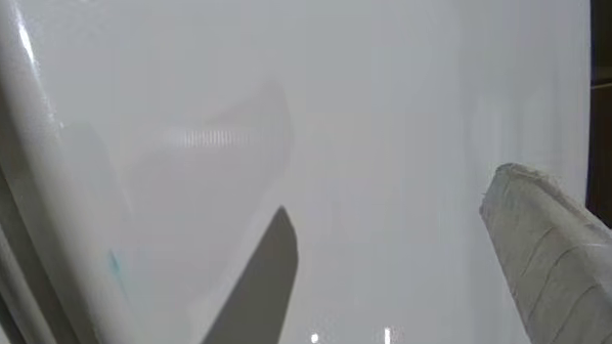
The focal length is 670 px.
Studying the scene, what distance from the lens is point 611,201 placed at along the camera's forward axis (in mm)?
1567

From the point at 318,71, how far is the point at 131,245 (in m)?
0.073

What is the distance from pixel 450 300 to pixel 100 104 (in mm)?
158

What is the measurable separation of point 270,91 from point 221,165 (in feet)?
0.081

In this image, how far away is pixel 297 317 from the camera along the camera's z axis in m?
0.167

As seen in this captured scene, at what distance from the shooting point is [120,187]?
0.125 metres

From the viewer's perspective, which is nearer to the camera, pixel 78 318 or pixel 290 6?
pixel 78 318

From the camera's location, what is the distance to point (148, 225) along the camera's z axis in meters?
0.130

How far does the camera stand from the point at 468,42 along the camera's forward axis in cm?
25.5

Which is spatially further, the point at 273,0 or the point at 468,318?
the point at 468,318

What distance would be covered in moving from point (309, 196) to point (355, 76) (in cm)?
3.9

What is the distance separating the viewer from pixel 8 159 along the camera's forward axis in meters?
0.117

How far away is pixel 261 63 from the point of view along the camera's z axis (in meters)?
0.157

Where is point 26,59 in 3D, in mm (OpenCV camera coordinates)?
(-49, -20, 112)

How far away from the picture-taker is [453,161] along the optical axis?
0.242 metres

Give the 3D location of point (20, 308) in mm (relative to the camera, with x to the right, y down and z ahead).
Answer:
(-58, 28, 127)

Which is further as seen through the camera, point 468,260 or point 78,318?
point 468,260

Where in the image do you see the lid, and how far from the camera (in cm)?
(235, 55), 15.1 cm
